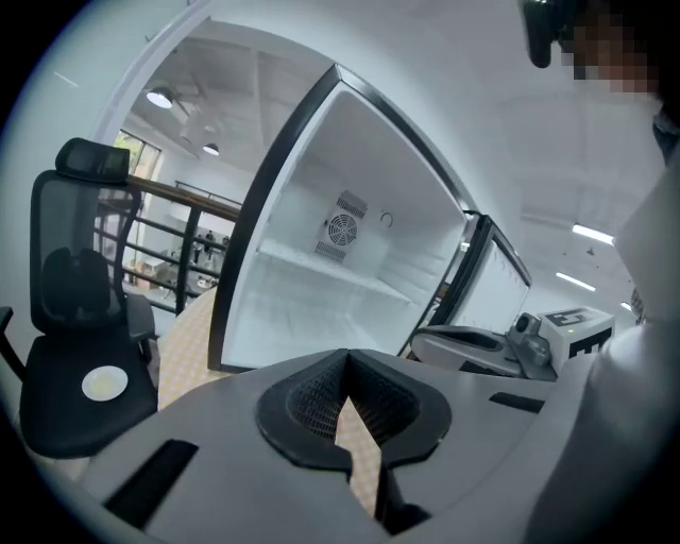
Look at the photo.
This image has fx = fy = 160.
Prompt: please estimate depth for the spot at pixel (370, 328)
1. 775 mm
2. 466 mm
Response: 2.

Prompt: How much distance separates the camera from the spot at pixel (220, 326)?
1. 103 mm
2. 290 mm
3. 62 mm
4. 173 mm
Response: 4.

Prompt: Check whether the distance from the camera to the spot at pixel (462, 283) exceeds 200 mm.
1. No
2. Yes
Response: 2.

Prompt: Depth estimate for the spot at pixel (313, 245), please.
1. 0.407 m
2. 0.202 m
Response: 1.

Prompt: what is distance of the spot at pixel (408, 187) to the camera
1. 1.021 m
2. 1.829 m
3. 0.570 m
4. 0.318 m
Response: 4.

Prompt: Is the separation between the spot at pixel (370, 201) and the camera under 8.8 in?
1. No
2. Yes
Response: 1.

